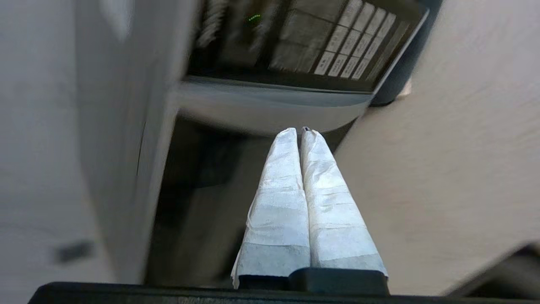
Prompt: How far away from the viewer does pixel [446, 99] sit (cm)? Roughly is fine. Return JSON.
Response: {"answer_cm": 31}

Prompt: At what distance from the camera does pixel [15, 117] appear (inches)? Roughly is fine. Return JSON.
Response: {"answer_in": 19}

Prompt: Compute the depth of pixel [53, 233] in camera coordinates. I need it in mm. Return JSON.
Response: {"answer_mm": 674}

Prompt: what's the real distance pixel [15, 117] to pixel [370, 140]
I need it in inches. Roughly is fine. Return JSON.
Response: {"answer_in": 24}

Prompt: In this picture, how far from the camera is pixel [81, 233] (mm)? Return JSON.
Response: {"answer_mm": 730}

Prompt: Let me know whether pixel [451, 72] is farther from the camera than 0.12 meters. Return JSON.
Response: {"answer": true}

